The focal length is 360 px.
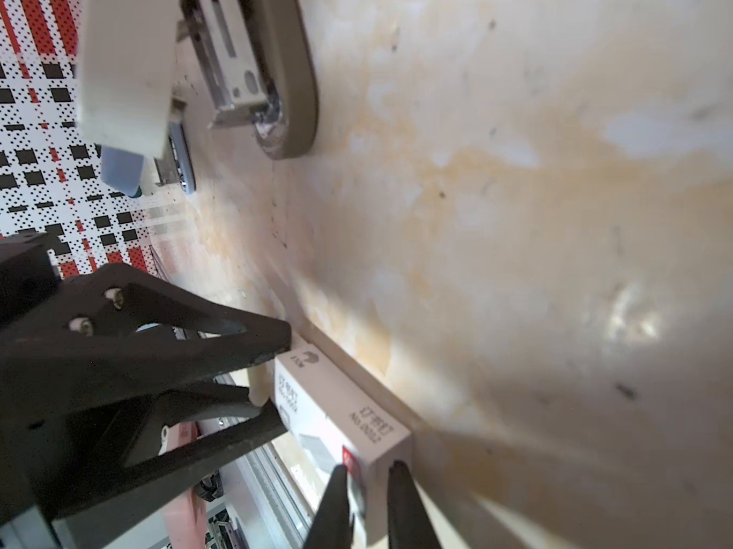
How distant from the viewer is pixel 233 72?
84mm

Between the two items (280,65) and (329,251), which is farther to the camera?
(329,251)

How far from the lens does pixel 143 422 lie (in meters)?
0.138

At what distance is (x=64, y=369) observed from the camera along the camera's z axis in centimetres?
9.7

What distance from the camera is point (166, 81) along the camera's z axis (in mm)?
73

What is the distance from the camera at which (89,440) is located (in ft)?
0.418

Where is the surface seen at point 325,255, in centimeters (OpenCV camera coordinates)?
(-1.2, -0.5, 10.9)

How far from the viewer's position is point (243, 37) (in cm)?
8.5

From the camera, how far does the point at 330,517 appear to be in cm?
7.3

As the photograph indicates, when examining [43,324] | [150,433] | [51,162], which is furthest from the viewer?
[51,162]

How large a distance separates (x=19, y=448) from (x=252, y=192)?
0.342ft

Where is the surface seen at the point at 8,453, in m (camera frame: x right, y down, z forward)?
(-0.099, 0.046, 0.097)

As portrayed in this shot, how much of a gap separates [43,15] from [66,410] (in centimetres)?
70.7

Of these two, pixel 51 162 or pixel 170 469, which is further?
pixel 51 162

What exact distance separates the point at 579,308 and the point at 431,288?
29 mm

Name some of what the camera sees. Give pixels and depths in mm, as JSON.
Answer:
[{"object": "light-blue stapler", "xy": [123, 171], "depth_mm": 205}, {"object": "grey-beige stapler", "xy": [267, 80], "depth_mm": 89}]

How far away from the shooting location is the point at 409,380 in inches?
3.50

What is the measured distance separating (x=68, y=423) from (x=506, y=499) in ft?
0.445
